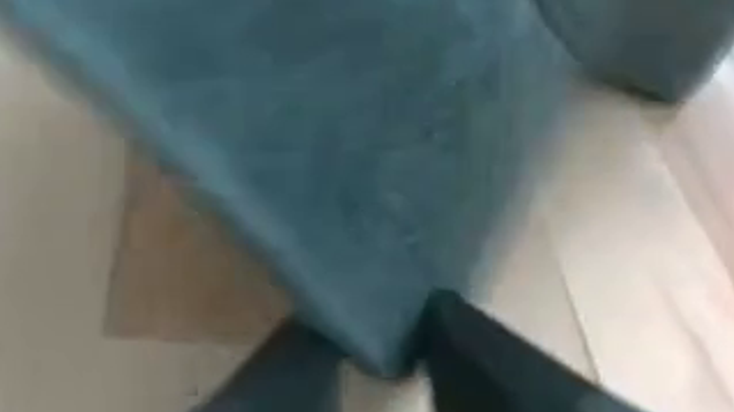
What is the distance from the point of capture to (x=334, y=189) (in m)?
0.104

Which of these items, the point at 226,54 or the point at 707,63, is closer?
the point at 226,54

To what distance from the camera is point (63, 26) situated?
7.8 centimetres

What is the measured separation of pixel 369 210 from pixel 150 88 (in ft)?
0.120

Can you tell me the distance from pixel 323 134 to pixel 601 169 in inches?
4.26

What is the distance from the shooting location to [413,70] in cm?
10.6

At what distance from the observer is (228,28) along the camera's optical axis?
3.48 inches

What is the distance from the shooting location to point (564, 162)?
0.185m

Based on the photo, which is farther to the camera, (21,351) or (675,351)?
(675,351)

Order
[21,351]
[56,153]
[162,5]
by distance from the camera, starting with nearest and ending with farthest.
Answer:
[162,5] < [21,351] < [56,153]

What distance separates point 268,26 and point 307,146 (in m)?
0.017

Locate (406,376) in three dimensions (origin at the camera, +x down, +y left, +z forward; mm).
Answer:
(27, -6, 119)

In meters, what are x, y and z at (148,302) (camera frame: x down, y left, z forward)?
(0.016, 0.037, 0.125)

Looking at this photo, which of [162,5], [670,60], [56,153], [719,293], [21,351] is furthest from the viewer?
[670,60]

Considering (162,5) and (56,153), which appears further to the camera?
(56,153)

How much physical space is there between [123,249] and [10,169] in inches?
1.09

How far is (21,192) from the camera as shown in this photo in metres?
0.131

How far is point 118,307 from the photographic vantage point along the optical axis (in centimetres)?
12.2

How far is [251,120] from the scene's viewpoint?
0.309 ft

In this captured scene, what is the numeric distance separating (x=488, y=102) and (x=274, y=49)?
0.157ft

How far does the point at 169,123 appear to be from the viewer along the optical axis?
0.285 ft

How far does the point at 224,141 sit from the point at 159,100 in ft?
0.035

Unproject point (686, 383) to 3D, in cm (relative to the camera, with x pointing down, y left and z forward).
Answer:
(3.4, -6.1, 14.9)
